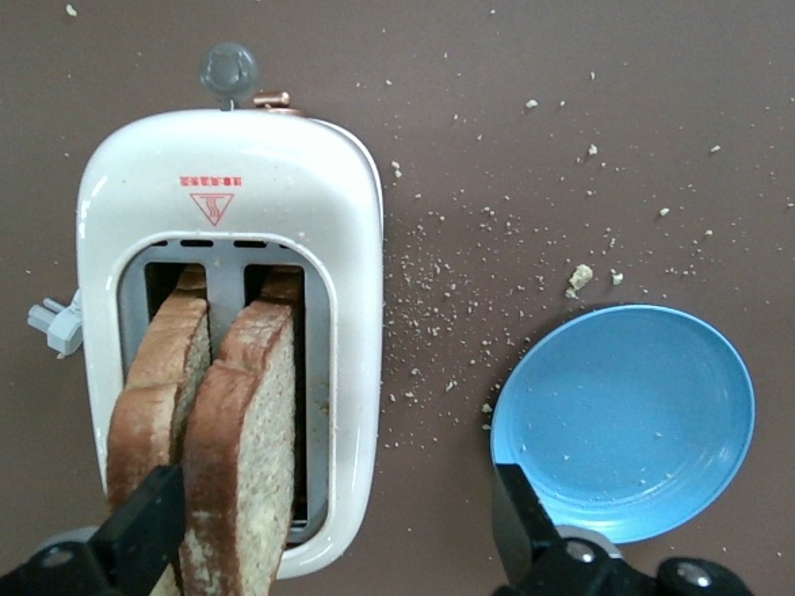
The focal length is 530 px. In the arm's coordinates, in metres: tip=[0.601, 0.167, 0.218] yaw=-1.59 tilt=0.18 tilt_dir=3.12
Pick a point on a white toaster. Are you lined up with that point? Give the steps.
White toaster: pixel (341, 188)
Spot straight below the gripper: (348, 381)
Error right in the image ≈ 0.000 m
Error up in the image ≈ 0.082 m
Image right, in the arm's axes = (cos(yaw), sin(yaw)) = (cos(-1.59), sin(-1.59)) = (-0.019, -1.000)
Image up, in the arm's axes = (-sin(yaw), cos(yaw)) = (1.000, -0.019)
Move = error right × image right + error up × image up = 0.000 × (-0.019, -1.000) + 0.082 × (1.000, -0.019) = (0.082, -0.002) m
New position = tip + move = (0.601, 0.167) + (0.082, -0.002) = (0.683, 0.165) m
Length of the move = √(0.082² + (-0.002)²) = 0.082 m
Lined up (within 0.02 m)? 0.082 ≥ 0.02, so no
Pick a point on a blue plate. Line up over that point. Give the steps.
Blue plate: pixel (639, 419)
Spot straight below the gripper: (348, 381)
Error right in the image ≈ 0.218 m
Error up in the image ≈ -0.117 m
Image right, in the arm's axes = (cos(yaw), sin(yaw)) = (cos(-1.59), sin(-1.59)) = (-0.019, -1.000)
Image up, in the arm's axes = (-sin(yaw), cos(yaw)) = (1.000, -0.019)
Move = error right × image right + error up × image up = 0.218 × (-0.019, -1.000) + (-0.117) × (1.000, -0.019) = (-0.121, -0.216) m
New position = tip + move = (0.601, 0.167) + (-0.121, -0.216) = (0.480, -0.049) m
Length of the move = √((-0.121)² + (-0.216)²) = 0.248 m
Lined up before moving (within 0.02 m)? 0.248 ≥ 0.02, so no
